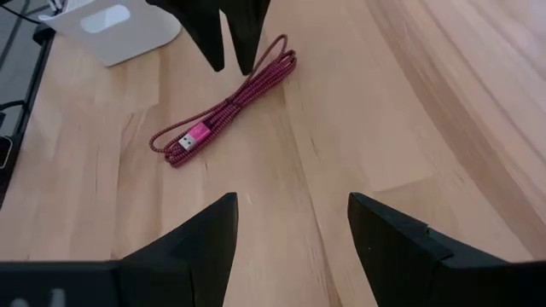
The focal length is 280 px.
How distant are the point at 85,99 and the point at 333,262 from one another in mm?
356

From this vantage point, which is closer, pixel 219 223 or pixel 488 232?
pixel 219 223

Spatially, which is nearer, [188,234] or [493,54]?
[188,234]

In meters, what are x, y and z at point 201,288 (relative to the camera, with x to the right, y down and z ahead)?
(-0.016, 0.031, 0.064)

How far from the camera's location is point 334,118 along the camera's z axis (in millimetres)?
246

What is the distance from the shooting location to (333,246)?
0.199 metres

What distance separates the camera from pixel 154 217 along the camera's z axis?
0.247 metres

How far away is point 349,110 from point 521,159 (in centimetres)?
12.7

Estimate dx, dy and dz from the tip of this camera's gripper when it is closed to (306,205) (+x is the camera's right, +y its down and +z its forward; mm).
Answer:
(17, 21, 108)

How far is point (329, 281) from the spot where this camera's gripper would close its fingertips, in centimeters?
10.9

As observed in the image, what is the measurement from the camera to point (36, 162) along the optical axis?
32.2 cm

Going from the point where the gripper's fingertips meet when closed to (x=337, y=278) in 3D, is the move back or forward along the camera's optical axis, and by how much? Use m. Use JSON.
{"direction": "forward", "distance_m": 0.080}

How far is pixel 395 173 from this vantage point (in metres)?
0.211

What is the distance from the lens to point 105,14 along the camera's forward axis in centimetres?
30.9

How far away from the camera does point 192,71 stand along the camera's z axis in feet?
1.059

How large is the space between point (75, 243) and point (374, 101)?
305 mm

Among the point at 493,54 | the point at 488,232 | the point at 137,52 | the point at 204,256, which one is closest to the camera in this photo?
the point at 204,256

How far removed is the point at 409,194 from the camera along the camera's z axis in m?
0.202

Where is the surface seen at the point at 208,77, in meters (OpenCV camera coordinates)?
(-0.071, -0.089, 0.311)

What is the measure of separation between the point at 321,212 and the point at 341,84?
0.124 meters

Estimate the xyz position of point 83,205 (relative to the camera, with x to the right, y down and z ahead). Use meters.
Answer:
(-0.189, 0.050, 0.274)

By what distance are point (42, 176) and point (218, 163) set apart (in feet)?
0.714

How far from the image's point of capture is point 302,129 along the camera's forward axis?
249 millimetres

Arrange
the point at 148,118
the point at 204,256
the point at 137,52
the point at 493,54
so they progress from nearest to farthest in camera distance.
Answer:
the point at 204,256 < the point at 493,54 < the point at 148,118 < the point at 137,52

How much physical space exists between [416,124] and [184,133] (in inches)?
8.22

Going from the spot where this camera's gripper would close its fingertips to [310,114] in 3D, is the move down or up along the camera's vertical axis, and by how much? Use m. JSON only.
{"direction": "up", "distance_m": 0.056}

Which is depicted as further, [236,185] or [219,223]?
[236,185]
